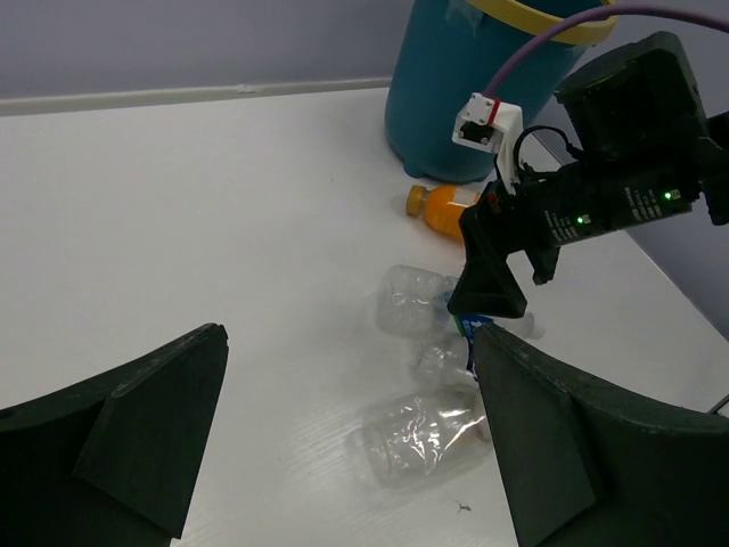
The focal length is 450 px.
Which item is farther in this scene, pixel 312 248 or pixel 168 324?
pixel 312 248

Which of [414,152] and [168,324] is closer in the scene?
[168,324]

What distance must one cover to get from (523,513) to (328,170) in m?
0.576

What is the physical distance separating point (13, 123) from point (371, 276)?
1.536ft

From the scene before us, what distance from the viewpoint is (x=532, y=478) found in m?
0.099

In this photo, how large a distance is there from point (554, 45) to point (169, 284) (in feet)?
1.591

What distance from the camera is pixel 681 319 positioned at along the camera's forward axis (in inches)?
26.17

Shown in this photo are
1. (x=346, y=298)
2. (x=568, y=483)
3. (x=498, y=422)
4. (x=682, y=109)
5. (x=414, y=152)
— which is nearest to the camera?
(x=568, y=483)

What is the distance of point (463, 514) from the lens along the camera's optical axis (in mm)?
419

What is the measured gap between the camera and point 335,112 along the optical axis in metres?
0.715

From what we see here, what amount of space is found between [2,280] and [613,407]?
521 millimetres

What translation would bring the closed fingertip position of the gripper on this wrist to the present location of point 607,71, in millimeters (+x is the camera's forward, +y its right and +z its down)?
(125, 155, -146)

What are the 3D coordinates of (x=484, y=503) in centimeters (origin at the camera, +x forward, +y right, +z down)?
(43.0, 11.4, 21.7)

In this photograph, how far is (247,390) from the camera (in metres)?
0.428

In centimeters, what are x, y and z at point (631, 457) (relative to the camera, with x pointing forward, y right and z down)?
(6.1, 3.6, 2.5)

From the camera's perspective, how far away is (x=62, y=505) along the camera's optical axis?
7.1 centimetres

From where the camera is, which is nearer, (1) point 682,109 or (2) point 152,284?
(1) point 682,109

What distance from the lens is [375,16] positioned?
738mm

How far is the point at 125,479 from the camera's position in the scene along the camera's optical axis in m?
0.089

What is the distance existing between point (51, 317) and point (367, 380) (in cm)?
30.9

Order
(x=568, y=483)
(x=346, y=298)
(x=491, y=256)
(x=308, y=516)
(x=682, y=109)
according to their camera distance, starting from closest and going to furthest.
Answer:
(x=568, y=483), (x=682, y=109), (x=491, y=256), (x=308, y=516), (x=346, y=298)

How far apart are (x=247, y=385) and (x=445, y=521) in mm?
226

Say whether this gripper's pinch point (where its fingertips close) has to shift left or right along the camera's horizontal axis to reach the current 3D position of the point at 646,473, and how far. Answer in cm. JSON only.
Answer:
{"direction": "right", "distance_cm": 4.2}

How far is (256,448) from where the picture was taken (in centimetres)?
40.1

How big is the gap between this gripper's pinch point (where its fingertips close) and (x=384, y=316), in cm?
37.2

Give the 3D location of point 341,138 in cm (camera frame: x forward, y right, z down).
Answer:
(68.1, -4.1, -21.6)

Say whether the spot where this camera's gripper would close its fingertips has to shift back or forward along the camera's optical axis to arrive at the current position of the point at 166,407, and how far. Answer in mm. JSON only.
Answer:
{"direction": "back", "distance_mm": 43}
